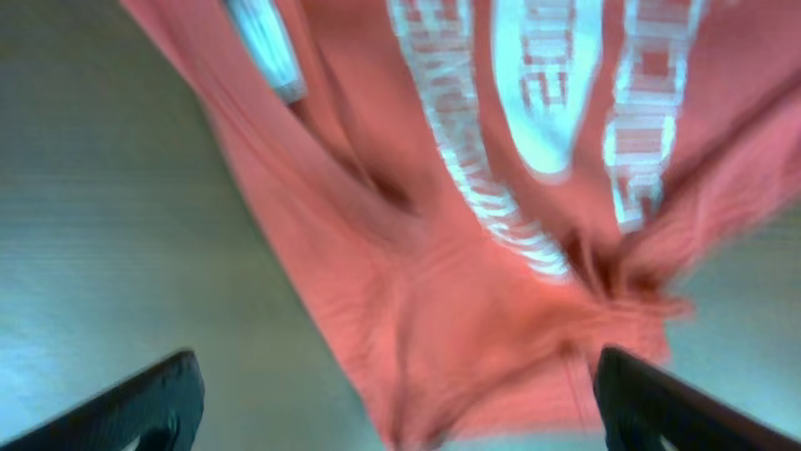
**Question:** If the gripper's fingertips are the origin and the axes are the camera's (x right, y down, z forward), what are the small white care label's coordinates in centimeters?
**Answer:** [-5.0, -10.3, 7.5]

